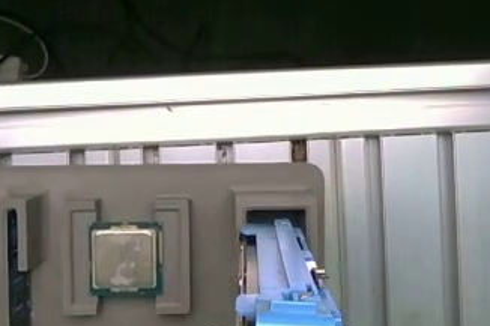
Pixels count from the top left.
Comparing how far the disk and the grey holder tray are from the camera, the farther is the grey holder tray.
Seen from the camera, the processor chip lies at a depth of 301 millimeters.
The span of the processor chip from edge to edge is 35 millimeters.
